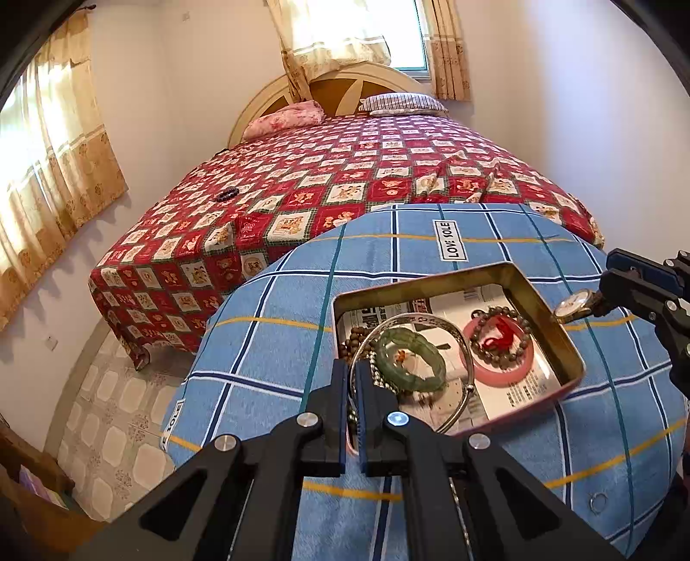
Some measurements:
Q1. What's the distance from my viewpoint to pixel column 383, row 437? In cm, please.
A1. 7.5cm

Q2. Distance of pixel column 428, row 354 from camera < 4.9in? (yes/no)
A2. no

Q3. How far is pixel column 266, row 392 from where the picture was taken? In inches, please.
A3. 8.9in

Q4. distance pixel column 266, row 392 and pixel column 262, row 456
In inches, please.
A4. 6.9in

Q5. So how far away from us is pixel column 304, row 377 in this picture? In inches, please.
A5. 9.4in

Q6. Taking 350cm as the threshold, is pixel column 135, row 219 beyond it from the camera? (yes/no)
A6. no

